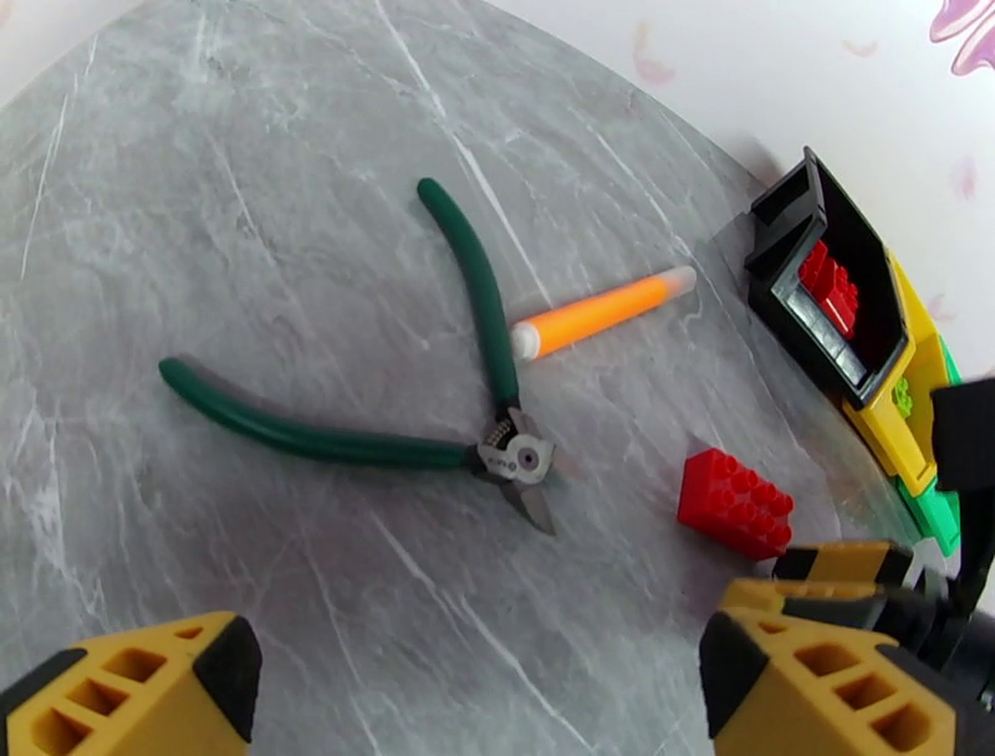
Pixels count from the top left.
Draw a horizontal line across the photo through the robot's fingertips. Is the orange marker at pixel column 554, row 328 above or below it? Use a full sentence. The orange marker at pixel column 554, row 328 appears above the robot's fingertips in the photo.
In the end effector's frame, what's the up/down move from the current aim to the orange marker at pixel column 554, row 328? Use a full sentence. In the gripper frame, the vertical correction needed to align with the orange marker at pixel column 554, row 328 is 1.1cm up.
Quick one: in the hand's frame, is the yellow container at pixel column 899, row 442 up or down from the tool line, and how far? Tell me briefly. Move the gripper 8.4cm down.
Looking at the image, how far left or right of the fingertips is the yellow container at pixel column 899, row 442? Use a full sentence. The left/right gap between the gripper fingers and the yellow container at pixel column 899, row 442 measures 31.2cm right.
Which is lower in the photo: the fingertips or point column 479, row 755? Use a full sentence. Point column 479, row 755 is lower in the photo.
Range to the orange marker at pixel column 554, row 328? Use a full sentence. In camera coordinates, the orange marker at pixel column 554, row 328 has a depth of 20.6cm.
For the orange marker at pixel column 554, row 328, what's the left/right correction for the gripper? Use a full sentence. Centering the tool tip on the orange marker at pixel column 554, row 328 calls for a sideways translation of 2.7cm right.
